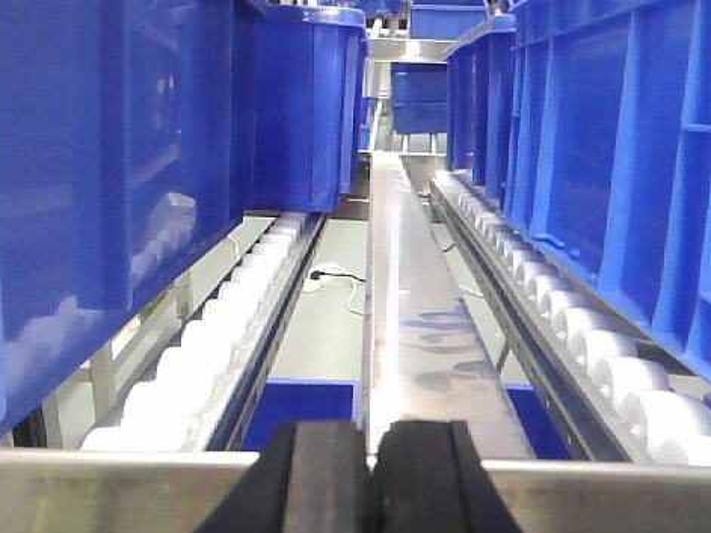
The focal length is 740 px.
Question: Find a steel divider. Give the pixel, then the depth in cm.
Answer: (412, 320), 36.2 centimeters

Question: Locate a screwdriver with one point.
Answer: I can't tell, because I don't see any screwdriver.

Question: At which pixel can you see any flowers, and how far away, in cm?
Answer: I can't tell, because I don't see any flowers.

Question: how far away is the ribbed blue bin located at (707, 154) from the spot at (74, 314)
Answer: Straight line: 22.4 centimeters.

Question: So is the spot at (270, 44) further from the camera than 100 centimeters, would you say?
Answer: No

